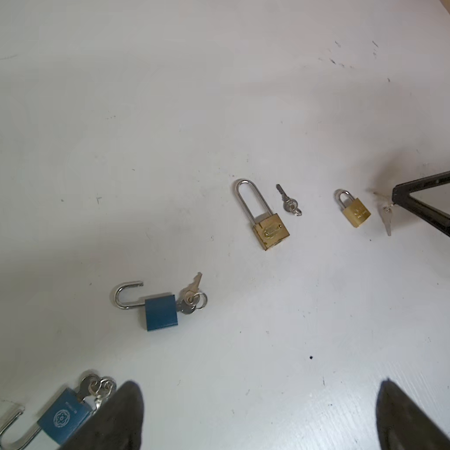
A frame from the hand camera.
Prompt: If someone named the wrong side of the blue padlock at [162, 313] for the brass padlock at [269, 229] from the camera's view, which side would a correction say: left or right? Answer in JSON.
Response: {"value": "right"}

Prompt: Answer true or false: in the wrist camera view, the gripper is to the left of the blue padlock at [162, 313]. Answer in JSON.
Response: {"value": "false"}

